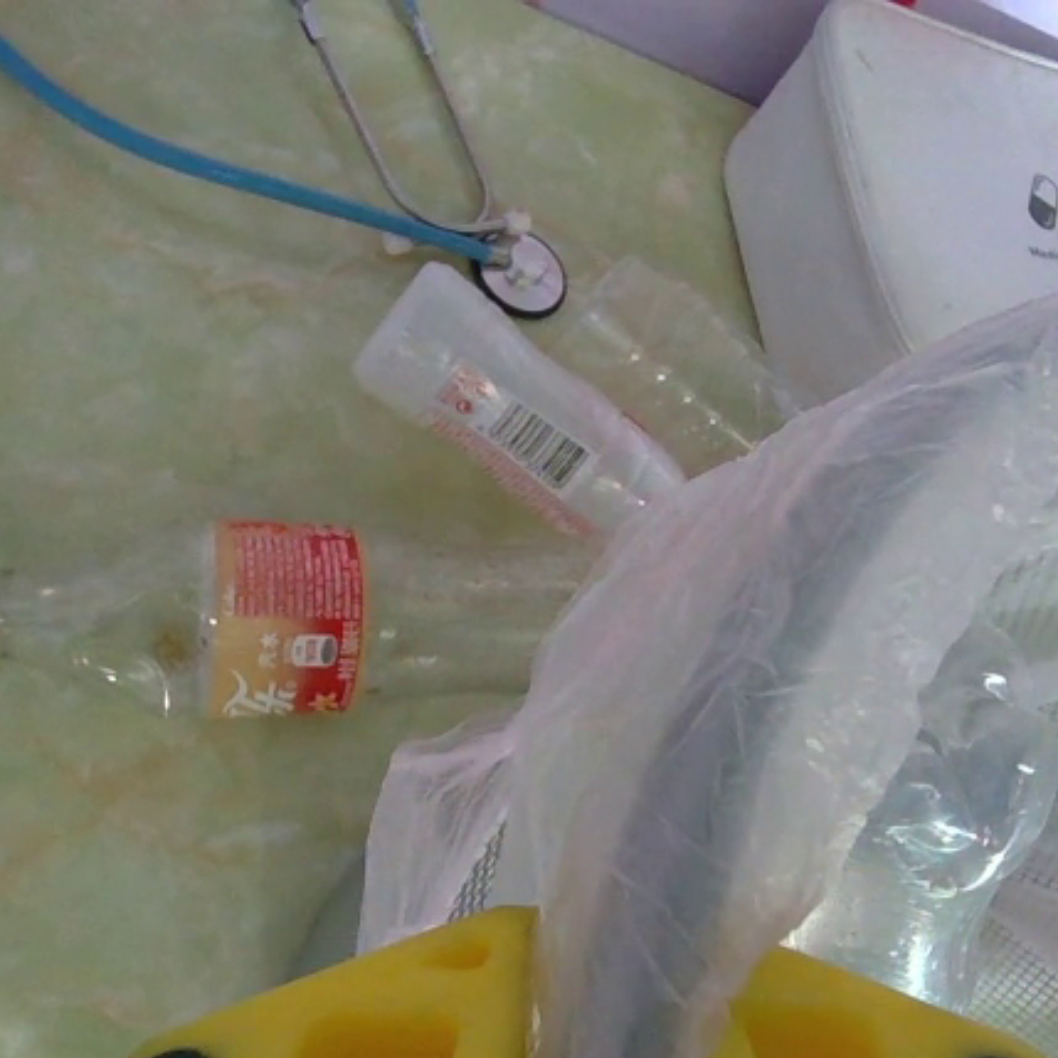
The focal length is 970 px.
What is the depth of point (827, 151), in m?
0.443
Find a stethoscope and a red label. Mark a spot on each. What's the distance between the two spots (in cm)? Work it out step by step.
Stethoscope: pixel (519, 272), depth ≈ 43.2 cm
Red label: pixel (289, 580), depth ≈ 29.4 cm
Offset in the image plane ≈ 15.2 cm
Depth offset = 43.2 - 29.4 = 13.8 cm
Total distance = √(offset in the image plane² + depth offset²) = √(15.2² + 13.8²) = 20.5 cm
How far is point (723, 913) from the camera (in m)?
0.071
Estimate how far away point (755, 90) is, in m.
0.565
